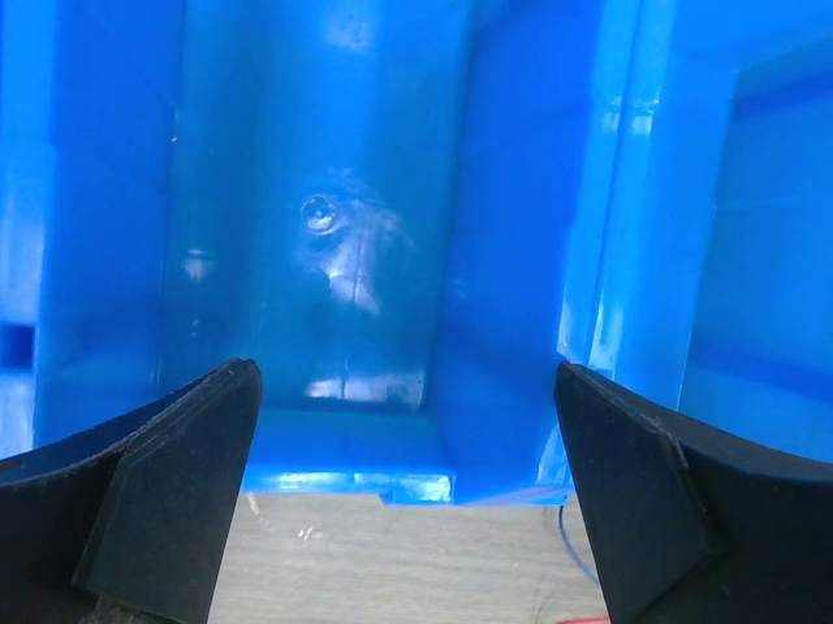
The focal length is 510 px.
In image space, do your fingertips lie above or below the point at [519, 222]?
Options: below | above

below

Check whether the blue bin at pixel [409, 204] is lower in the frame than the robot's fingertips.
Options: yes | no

no

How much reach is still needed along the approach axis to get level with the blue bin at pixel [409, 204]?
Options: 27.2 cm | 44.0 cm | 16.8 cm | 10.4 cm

10.4 cm

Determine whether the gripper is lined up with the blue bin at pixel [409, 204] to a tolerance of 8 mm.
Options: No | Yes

No

